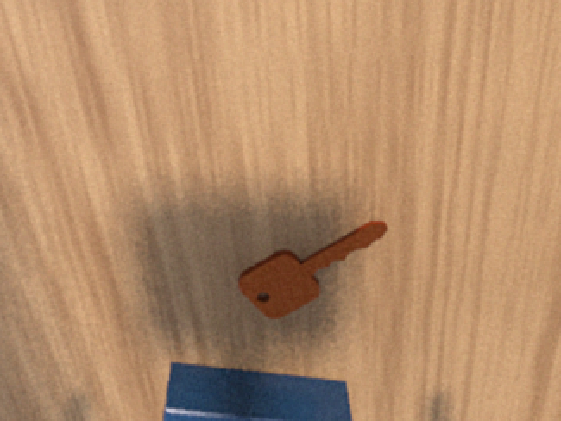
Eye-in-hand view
Depth-wise, of pixel x=320, y=76 and pixel x=21, y=330, the nearer is pixel x=320, y=76.
The range from the camera to the key near x=297, y=275 is 20.5 centimetres.
In terms of distance to the camera, between pixel x=449, y=69 and pixel x=385, y=304 the larger belongs to pixel x=385, y=304.
The z-distance from the camera to pixel x=56, y=192 is 19.0 centimetres.
Taking depth into account, the key near x=297, y=275 and pixel x=449, y=69 are 7.1 centimetres apart.
